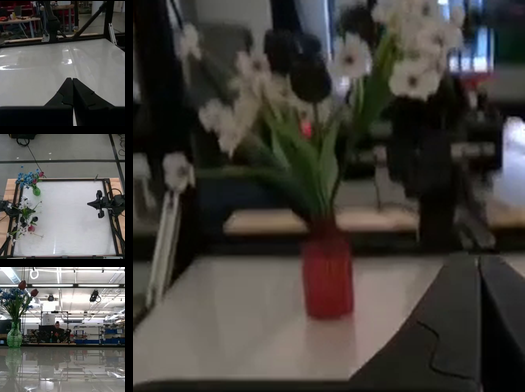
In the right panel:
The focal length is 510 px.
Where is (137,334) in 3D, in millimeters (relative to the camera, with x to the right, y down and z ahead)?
(-214, 158, 631)

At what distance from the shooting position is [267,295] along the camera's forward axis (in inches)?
27.02

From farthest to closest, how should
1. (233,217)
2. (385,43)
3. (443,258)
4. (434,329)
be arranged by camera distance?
1. (233,217)
2. (443,258)
3. (385,43)
4. (434,329)

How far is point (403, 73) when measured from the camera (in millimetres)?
495

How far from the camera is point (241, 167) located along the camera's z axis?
0.57 meters

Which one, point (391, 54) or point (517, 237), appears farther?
point (517, 237)

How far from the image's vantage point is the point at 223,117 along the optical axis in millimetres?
537

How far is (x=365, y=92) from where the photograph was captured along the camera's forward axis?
516 mm

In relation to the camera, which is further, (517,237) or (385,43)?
(517,237)

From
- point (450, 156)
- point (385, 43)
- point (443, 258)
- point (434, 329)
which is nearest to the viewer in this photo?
point (434, 329)

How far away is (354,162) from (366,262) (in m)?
0.20

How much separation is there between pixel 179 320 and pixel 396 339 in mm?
624

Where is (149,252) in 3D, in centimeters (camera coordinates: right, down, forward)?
(-25.9, 8.4, 81.6)

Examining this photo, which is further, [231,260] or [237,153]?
[231,260]

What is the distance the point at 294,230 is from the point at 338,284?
0.804 ft

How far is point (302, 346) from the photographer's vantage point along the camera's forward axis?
1.890ft

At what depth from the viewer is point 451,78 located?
1.833ft

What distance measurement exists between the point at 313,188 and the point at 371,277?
0.676ft

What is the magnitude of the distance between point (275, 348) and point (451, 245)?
30.1 cm

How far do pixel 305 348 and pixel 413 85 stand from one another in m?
0.31

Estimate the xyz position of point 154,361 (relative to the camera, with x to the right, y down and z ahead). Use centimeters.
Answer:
(-18.0, 17.5, 58.1)

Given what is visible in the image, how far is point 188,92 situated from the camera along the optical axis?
71.1 centimetres

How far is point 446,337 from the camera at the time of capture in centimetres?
6.6
